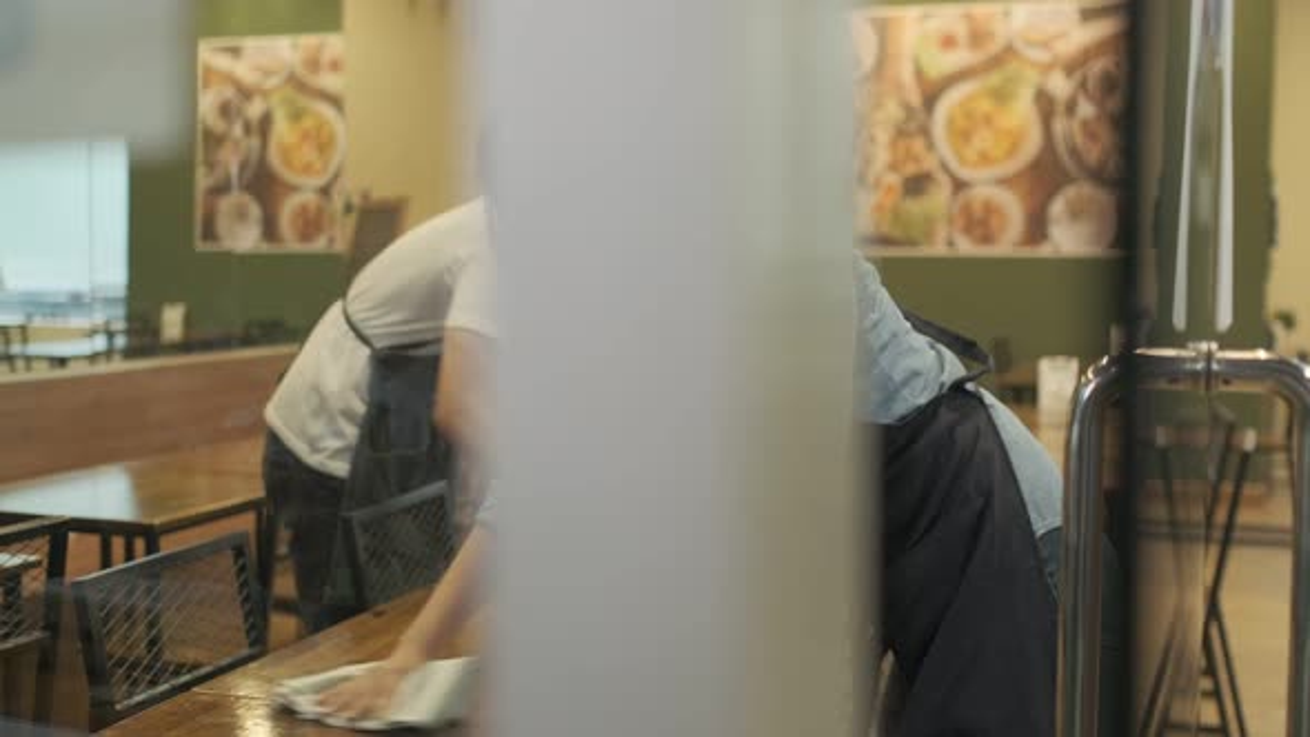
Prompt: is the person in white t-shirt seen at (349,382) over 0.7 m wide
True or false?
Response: false

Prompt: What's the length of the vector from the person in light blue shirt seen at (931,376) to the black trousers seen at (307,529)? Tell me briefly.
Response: About 1.43 m, straight-line.

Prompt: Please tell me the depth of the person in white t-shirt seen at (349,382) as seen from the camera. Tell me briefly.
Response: About 4.65 m from the camera.

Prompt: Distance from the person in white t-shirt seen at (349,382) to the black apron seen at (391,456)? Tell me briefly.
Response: Just about 0.21 m.

